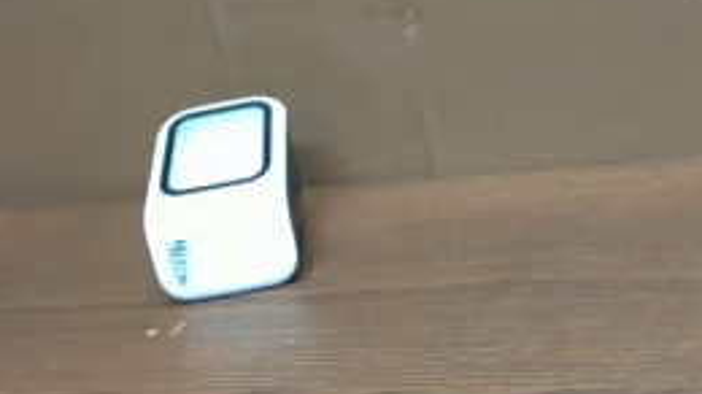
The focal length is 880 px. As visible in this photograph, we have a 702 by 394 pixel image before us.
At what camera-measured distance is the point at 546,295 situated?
473 millimetres

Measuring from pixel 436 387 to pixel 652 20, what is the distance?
0.952ft

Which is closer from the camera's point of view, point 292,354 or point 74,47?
point 292,354

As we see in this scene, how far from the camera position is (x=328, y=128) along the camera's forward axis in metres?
0.67

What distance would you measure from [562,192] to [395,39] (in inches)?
6.26

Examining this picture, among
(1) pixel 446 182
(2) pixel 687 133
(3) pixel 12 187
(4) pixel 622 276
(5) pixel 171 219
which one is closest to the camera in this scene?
(4) pixel 622 276

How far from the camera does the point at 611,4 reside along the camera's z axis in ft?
1.83

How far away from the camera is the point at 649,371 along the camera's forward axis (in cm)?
39.4

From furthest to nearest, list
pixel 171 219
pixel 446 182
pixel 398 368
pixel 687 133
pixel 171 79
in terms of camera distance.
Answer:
pixel 171 79 → pixel 446 182 → pixel 687 133 → pixel 171 219 → pixel 398 368

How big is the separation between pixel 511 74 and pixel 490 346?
9.07 inches

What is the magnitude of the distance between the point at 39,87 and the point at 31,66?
0.02m

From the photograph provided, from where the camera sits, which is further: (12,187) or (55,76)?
(12,187)

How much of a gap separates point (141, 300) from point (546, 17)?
323 mm

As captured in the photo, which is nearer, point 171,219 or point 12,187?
point 171,219

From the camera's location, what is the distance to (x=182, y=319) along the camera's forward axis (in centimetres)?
53.8

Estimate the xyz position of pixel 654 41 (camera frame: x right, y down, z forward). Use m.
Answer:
(0.199, -0.101, 0.559)

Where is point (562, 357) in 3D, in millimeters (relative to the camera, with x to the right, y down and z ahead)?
(104, 78, 420)

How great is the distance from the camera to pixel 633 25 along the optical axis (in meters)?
0.56

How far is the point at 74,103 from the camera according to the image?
73.2 centimetres

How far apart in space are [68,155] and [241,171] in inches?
10.63

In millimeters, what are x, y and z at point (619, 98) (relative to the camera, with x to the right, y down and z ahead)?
(183, -67, 584)

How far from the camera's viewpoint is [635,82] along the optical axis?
57.4cm

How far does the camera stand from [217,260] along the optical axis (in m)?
0.54
